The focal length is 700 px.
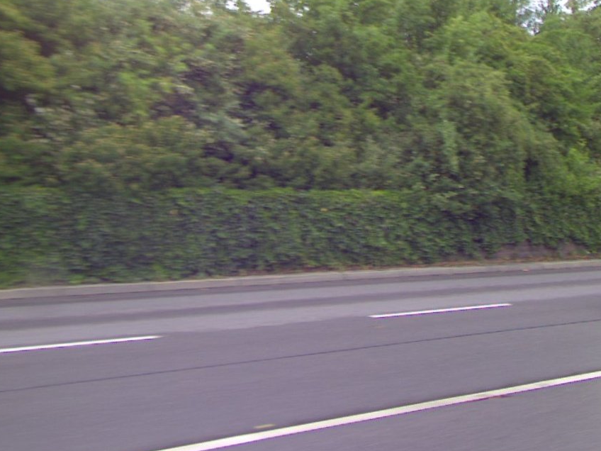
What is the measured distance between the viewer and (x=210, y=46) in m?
14.2

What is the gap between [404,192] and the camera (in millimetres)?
15023

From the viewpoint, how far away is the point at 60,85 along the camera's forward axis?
1159 centimetres

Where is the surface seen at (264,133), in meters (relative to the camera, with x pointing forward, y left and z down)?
(13.53, 0.71, -1.72)

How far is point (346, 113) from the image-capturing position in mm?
15318

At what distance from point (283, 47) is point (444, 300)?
9.15m

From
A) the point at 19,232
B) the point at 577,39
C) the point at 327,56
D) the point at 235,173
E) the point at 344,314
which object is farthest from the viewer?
the point at 577,39

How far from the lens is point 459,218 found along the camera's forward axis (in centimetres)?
1577

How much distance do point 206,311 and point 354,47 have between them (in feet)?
29.4

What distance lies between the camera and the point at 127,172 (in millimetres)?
11857

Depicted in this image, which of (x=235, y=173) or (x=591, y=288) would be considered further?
(x=235, y=173)

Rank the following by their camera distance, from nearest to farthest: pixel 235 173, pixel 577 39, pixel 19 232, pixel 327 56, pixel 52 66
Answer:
pixel 19 232, pixel 52 66, pixel 235 173, pixel 327 56, pixel 577 39

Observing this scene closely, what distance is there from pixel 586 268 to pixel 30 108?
11660 mm

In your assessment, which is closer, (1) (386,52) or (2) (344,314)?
(2) (344,314)

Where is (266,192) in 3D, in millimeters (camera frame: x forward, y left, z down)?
(13083, 652, -598)

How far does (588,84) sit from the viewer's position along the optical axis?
18.9 metres

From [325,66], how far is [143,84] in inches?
176

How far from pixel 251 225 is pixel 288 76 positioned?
10.5 ft

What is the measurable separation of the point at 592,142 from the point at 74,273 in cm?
1623

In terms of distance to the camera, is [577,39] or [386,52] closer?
[386,52]

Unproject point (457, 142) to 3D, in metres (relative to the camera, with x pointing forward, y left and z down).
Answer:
(15.38, -3.37, -1.73)

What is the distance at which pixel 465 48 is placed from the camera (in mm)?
16019

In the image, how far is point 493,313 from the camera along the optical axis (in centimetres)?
932
